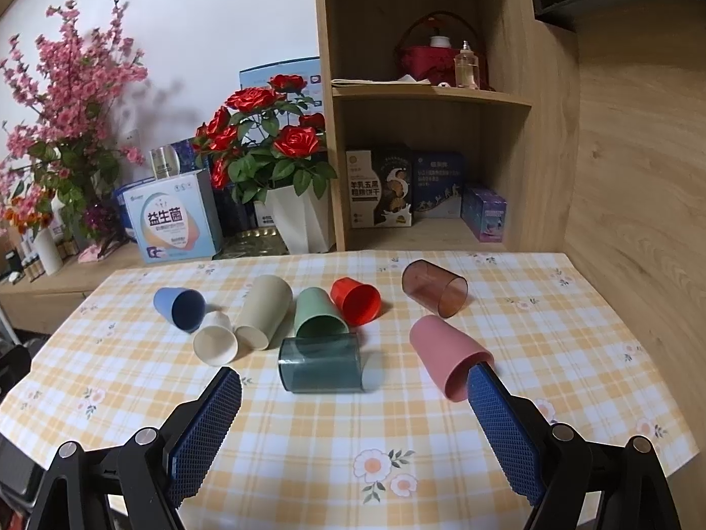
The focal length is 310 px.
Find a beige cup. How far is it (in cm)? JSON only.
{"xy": [268, 303], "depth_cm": 45.2}
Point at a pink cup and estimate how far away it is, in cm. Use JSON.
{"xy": [447, 353], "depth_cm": 33.3}
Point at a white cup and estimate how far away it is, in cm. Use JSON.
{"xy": [214, 340], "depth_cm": 41.0}
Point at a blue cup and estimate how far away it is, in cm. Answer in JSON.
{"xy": [180, 307], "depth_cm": 47.5}
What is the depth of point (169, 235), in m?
0.778
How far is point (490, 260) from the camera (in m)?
0.634
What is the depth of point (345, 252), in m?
0.693
